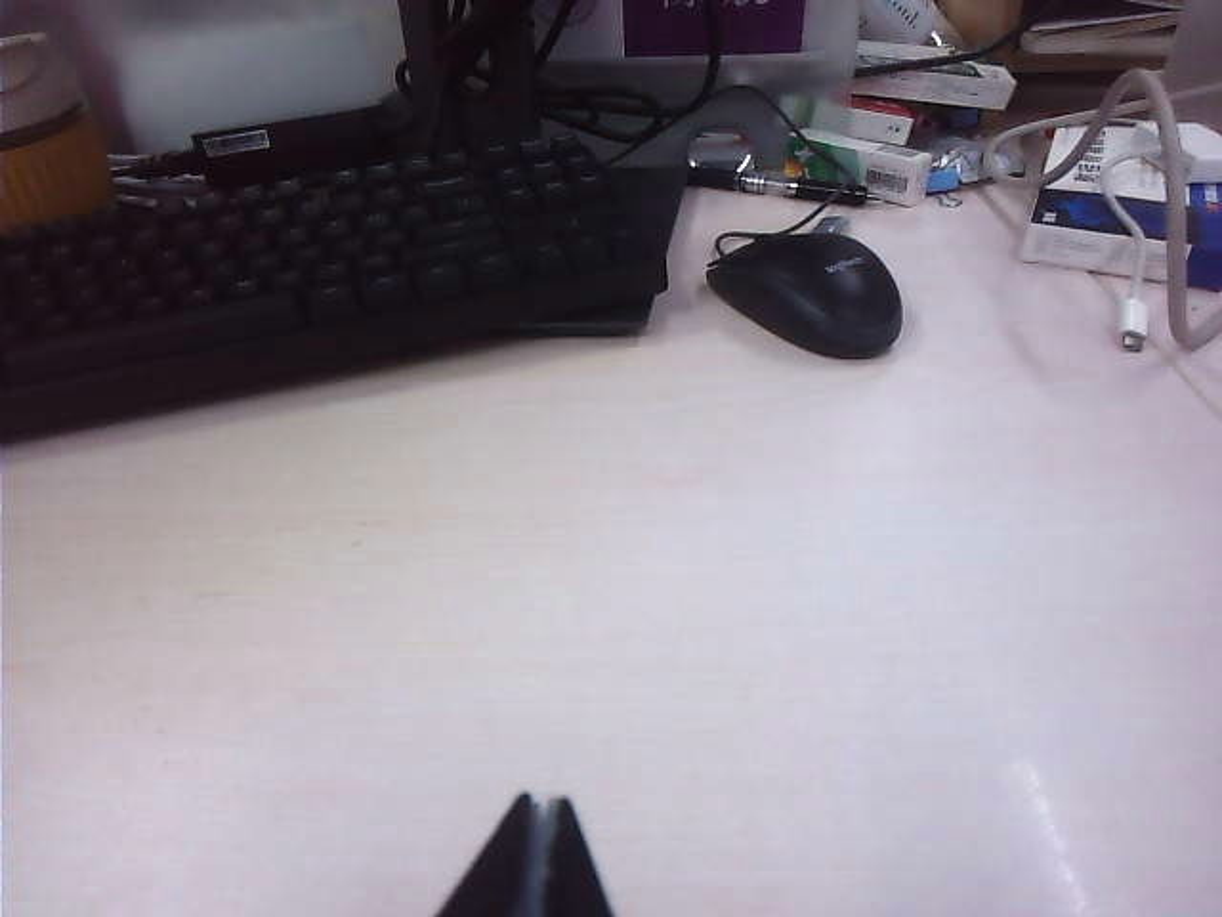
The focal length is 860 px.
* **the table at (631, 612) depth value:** 279 mm.
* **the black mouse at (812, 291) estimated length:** 90 mm.
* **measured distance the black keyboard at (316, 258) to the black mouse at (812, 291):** 229 mm.
